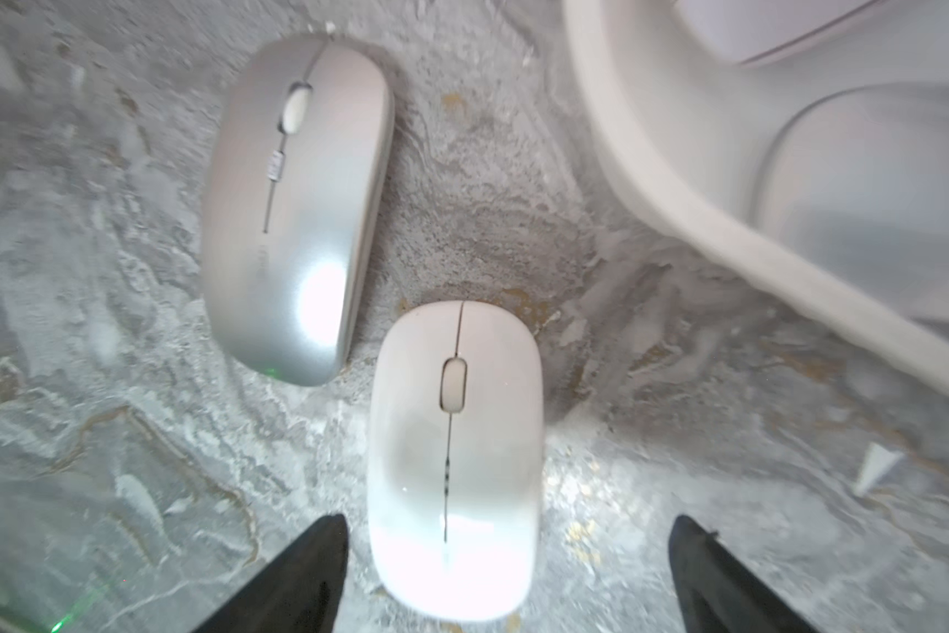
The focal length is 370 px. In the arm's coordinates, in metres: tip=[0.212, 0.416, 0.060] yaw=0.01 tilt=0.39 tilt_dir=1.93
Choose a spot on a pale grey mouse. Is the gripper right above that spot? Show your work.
Pale grey mouse: at (306, 125)
Going straight down, the gripper lands at: (517, 496)
Offset right in the image: about -0.065 m
Offset up in the image: about 0.104 m
Image right, in the arm's axes = (cos(yaw), sin(yaw)) = (cos(0.01), sin(0.01)) = (1.000, 0.010)
Image up, in the arm's axes = (-sin(yaw), cos(yaw)) = (-0.010, 1.000)
Move = offset right * image right + offset up * image up = -0.065 * (1.000, 0.010) + 0.104 * (-0.010, 1.000) = (-0.066, 0.103) m
Target = tip + move = (0.212, 0.416) + (-0.066, 0.103) = (0.146, 0.519) m
Distance to move = sqrt((-0.066)^2 + 0.103^2) = 0.122 m
Lined up (within 0.02 m)? 0.122 >= 0.02, so no
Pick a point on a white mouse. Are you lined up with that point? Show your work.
White mouse: at (457, 396)
Going straight down, the gripper lands at: (517, 496)
Offset right in the image: about -0.019 m
Offset up in the image: about 0.027 m
Image right, in the arm's axes = (cos(yaw), sin(yaw)) = (cos(0.01), sin(0.01)) = (1.000, 0.010)
Image up, in the arm's axes = (-sin(yaw), cos(yaw)) = (-0.010, 1.000)
Move = offset right * image right + offset up * image up = -0.019 * (1.000, 0.010) + 0.027 * (-0.010, 1.000) = (-0.019, 0.027) m
Target = tip + move = (0.212, 0.416) + (-0.019, 0.027) = (0.193, 0.443) m
Distance to move = sqrt((-0.019)^2 + 0.027^2) = 0.033 m
Lined up (within 0.02 m)? 0.033 >= 0.02, so no
